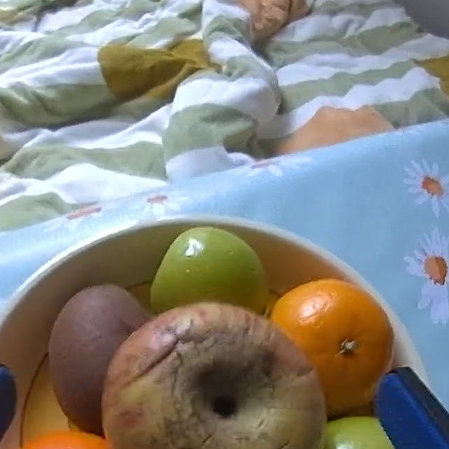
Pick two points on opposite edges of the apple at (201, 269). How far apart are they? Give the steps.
Physical size: about 4.5 cm
Endpoints: (157, 269), (263, 269)
Apparent size = 263 - 157 = 106 px
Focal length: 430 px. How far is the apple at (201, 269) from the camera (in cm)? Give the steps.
Depth = focal length * physical size / apparent size = 430 * 4.5 / 106 = 18.3 cm
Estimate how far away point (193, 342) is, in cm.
12.0
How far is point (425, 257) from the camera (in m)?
0.248
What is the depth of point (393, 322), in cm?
18.1
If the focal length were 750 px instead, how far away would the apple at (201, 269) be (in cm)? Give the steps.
Depth = focal length * physical size / apparent size = 750 * 4.5 / 106 = 31.8 cm
